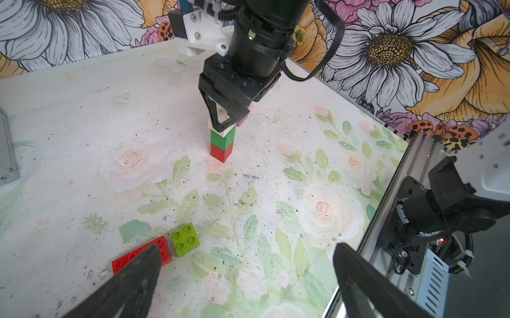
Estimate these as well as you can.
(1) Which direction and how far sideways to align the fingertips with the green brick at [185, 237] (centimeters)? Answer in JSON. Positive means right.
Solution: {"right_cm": -9.0}
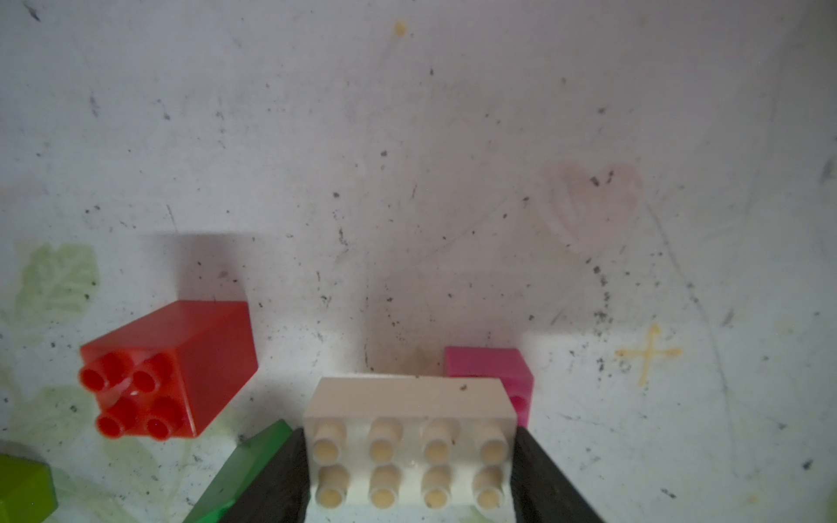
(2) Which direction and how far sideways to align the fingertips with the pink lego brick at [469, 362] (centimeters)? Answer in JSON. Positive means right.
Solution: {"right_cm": 2.3}
